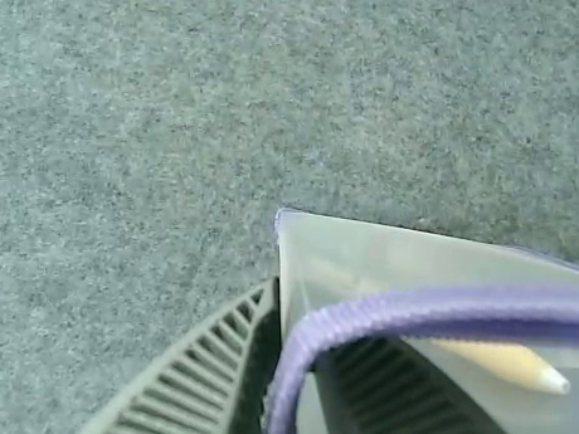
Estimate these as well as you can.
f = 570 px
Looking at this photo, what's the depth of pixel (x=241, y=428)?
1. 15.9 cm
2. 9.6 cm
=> 2
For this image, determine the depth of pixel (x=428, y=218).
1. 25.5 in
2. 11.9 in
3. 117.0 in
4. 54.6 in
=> 2
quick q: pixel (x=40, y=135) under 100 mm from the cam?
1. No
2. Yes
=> 1
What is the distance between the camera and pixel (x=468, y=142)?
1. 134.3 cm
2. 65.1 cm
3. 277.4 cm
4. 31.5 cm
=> 4
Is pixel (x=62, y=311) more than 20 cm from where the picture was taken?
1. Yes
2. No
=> 1
